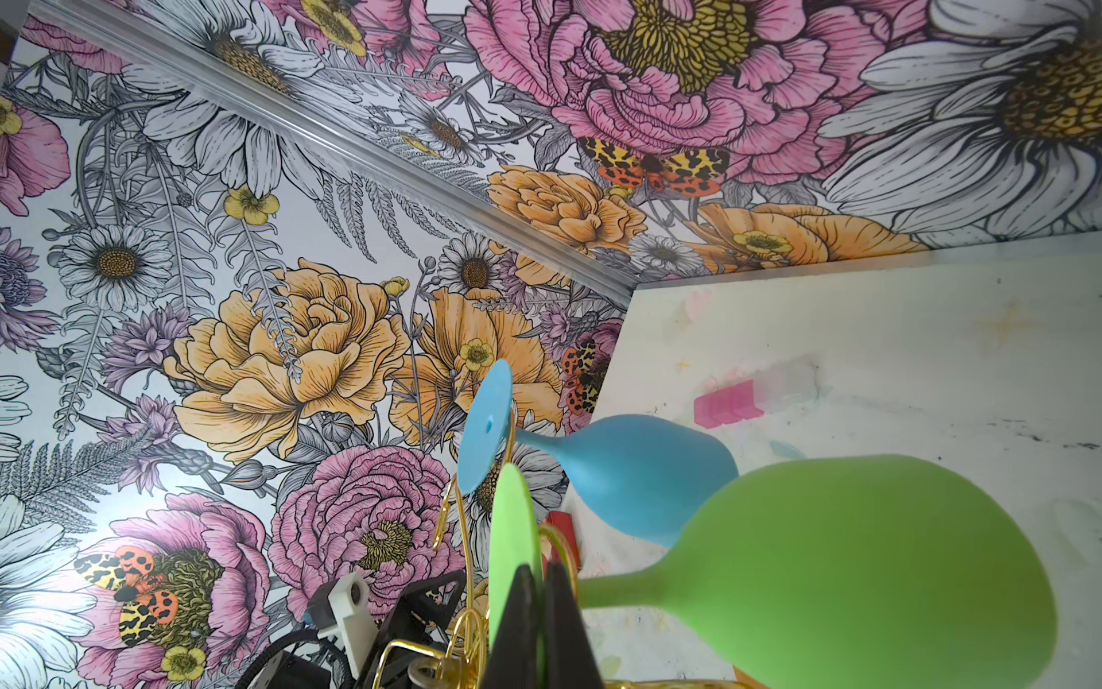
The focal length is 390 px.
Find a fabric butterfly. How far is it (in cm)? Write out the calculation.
Pixel: (120, 572)
Edge pixels: (109, 554), (155, 625)
Span in pixels = sqrt((155 - 109)**2 + (625 - 554)**2) = 85 px
True span ~ 12.9 cm
Depth = focal length * true span / span in pixels = 390 * 12.9 / 85 = 59.2 cm
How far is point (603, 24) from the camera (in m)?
0.281
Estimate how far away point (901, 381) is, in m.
0.335
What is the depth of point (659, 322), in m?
0.655
